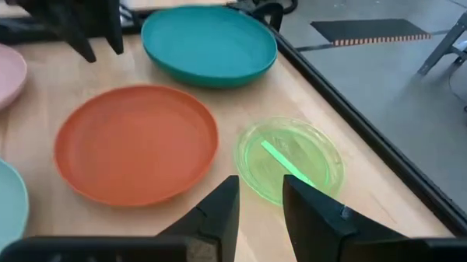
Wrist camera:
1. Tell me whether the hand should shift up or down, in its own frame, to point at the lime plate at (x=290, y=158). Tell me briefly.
You'd move down.
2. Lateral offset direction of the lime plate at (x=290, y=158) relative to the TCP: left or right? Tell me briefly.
Right!
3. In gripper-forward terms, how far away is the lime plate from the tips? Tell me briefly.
23.8 centimetres more.
